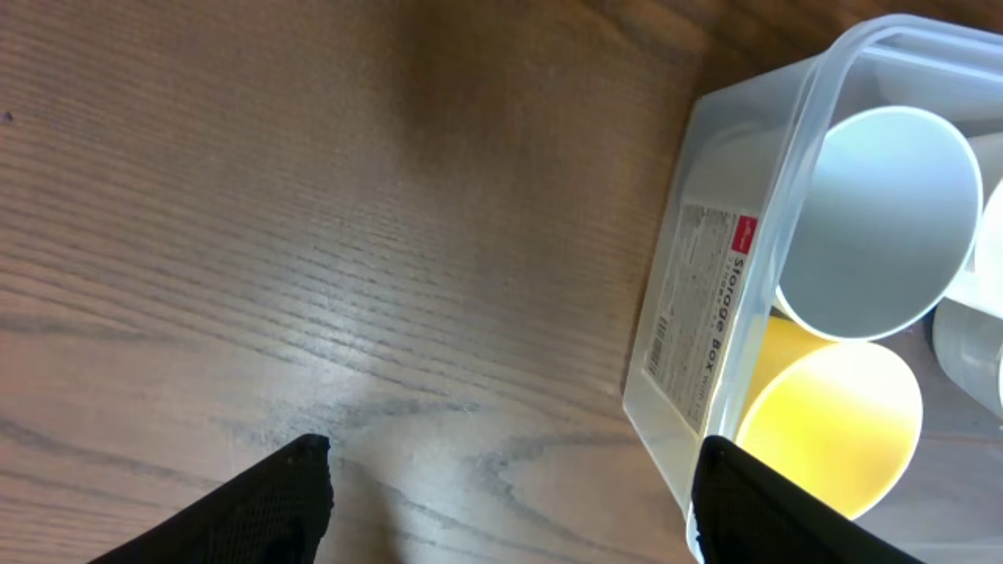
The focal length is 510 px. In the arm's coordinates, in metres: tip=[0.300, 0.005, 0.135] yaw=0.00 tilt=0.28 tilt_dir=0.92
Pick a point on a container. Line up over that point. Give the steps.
Container: at (911, 61)
Spot straight below the gripper: (449, 282)
Gap right in the picture ~ 0.131 m
Gap up in the picture ~ 0.086 m
Picture right, in the arm's axes = (cos(yaw), sin(yaw)) = (cos(0.00), sin(0.00)) = (1.000, 0.000)
Picture up, in the arm's axes = (-sin(yaw), cos(yaw)) = (0.000, 1.000)
Move = gap right * picture right + gap up * picture up = 0.131 * (1.000, 0.000) + 0.086 * (0.000, 1.000) = (0.131, 0.086) m
Goal = tip + move = (0.300, 0.005) + (0.131, 0.086) = (0.431, 0.091) m
Distance to move = sqrt(0.131**2 + 0.086**2) = 0.157 m
Already lined up (within 0.02 m)? 0.157 >= 0.02, so no
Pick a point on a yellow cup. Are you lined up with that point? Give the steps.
Yellow cup: at (831, 425)
Spot straight below the gripper: (449, 282)
Gap right in the picture ~ 0.147 m
Gap up in the picture ~ -0.046 m
Picture right, in the arm's axes = (cos(yaw), sin(yaw)) = (cos(0.00), sin(0.00)) = (1.000, 0.000)
Picture up, in the arm's axes = (-sin(yaw), cos(yaw)) = (0.000, 1.000)
Move = gap right * picture right + gap up * picture up = 0.147 * (1.000, 0.000) + (-0.046) * (0.000, 1.000) = (0.147, -0.046) m
Goal = tip + move = (0.300, 0.005) + (0.147, -0.046) = (0.447, -0.041) m
Distance to move = sqrt(0.147**2 + (-0.046)**2) = 0.154 m
Lined up (within 0.02 m)? 0.154 >= 0.02, so no
